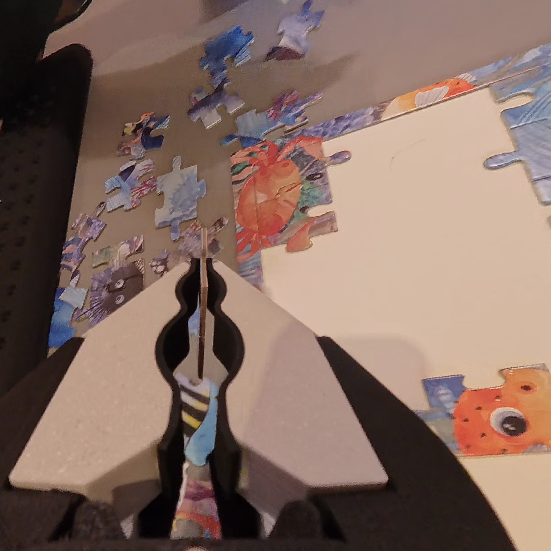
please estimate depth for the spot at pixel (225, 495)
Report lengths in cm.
about 18.8 centimeters
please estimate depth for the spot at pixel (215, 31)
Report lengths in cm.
about 35.6 centimeters
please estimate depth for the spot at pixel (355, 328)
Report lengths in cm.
about 21.5 centimeters
